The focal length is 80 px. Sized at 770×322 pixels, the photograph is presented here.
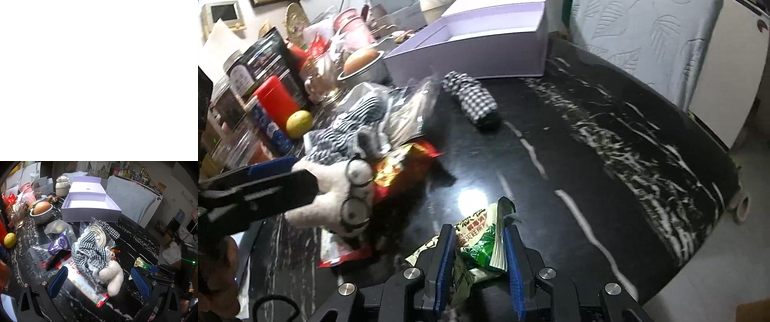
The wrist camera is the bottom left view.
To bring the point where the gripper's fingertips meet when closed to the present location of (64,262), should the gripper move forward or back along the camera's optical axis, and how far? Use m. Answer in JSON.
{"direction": "forward", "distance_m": 0.032}

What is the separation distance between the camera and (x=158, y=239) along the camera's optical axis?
5.213 ft

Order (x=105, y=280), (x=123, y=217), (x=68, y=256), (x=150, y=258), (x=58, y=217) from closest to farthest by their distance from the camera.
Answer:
(x=105, y=280)
(x=68, y=256)
(x=150, y=258)
(x=58, y=217)
(x=123, y=217)

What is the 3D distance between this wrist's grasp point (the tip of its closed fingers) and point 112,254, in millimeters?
50

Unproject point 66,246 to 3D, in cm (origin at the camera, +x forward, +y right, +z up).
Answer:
(15.8, -7.0, -0.3)

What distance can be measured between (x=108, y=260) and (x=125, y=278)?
8.0 centimetres

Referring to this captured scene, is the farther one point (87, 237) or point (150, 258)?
point (150, 258)

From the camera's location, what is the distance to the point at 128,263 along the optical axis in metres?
0.196

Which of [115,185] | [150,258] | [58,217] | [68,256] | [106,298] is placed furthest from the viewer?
[115,185]

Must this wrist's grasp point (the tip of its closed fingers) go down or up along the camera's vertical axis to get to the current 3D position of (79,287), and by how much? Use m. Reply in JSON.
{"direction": "down", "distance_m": 0.051}

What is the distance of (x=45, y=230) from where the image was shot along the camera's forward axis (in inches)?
7.68

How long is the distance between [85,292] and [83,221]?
0.754ft

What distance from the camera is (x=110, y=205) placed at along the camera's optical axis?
34.9cm

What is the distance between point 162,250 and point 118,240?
1.920 m

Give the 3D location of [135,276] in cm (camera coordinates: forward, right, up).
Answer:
(8.9, 5.1, -4.3)

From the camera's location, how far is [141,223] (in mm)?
1448

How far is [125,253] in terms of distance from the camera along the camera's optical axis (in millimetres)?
216

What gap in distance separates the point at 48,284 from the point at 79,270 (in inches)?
2.40

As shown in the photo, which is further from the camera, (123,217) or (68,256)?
(123,217)

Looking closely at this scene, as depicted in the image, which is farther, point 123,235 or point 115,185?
point 115,185

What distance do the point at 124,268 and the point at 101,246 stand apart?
3.36 inches

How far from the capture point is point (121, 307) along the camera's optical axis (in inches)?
4.80

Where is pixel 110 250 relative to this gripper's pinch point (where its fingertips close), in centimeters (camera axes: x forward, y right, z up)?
(4.6, 2.9, 2.2)

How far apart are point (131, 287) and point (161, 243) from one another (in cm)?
208.7

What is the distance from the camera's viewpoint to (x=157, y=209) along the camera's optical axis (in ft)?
5.230

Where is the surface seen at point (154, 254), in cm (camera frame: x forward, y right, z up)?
(23.9, 21.7, -3.6)

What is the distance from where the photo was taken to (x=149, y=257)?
22.6 cm
